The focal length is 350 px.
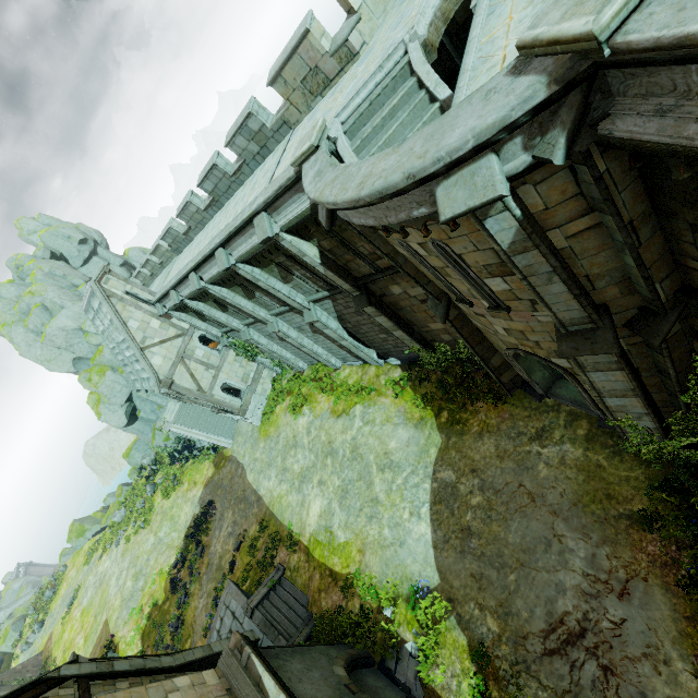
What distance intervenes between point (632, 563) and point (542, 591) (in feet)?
8.14

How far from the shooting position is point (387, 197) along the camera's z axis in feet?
16.9

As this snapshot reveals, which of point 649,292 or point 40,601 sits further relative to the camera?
point 40,601

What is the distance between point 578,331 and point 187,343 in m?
23.0

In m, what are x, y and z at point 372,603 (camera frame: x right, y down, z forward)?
(0.89, 9.70, 13.29)

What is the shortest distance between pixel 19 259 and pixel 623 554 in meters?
55.3

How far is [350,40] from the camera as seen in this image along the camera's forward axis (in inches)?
369

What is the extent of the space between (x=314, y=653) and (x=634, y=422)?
1193 centimetres

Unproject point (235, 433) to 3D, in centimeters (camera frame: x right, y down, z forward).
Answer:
(-954, 707, 2920)

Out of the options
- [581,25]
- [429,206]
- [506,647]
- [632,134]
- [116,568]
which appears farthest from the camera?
[116,568]

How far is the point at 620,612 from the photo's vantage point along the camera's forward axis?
8.69 metres

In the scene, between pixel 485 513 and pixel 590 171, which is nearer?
pixel 590 171

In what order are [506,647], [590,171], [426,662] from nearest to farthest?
[590,171]
[506,647]
[426,662]

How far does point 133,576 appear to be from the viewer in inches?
1158

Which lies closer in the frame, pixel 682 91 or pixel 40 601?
pixel 682 91

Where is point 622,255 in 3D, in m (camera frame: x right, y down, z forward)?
(4.17, -1.42, 5.32)

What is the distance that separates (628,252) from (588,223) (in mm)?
780

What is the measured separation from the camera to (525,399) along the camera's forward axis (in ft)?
42.1

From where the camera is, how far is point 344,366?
2155 cm

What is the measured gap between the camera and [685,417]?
8.23 metres

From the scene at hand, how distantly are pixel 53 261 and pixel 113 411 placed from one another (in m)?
21.7

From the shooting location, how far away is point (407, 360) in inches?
704

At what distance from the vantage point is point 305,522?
1817cm
